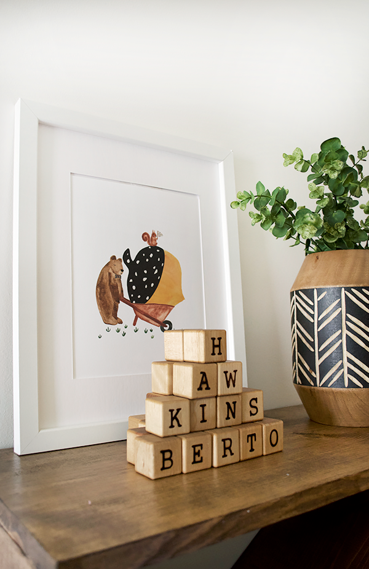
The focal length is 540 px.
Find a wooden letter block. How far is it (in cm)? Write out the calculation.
Pixel: (158, 456)
Endpoints: (135, 453), (181, 459)
Size in pixels = √((181 - 135)² + (459 - 453)²) = 46 px
Actual size ≈ 4.2 cm
Depth = focal length × actual size / size in pixels = 540 × 4.2 / 46 = 49.3 cm
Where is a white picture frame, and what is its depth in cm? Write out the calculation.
Pixel: (27, 263)
Endpoints: (47, 450), (128, 126)
Size in pixels = √((128 - 47)² + (450 - 126)²) = 334 px
Actual size ≈ 37.7 cm
Depth = focal length × actual size / size in pixels = 540 × 37.7 / 334 = 61.0 cm
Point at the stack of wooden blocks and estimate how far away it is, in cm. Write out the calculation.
Pixel: (199, 411)
Endpoints: (171, 475), (225, 331)
Size in pixels = √((225 - 171)² + (475 - 331)²) = 154 px
Actual size ≈ 14.9 cm
Depth = focal length × actual size / size in pixels = 540 × 14.9 / 154 = 52.2 cm
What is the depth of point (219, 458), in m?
0.512
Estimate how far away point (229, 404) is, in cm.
54.0
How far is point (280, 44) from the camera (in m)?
0.881
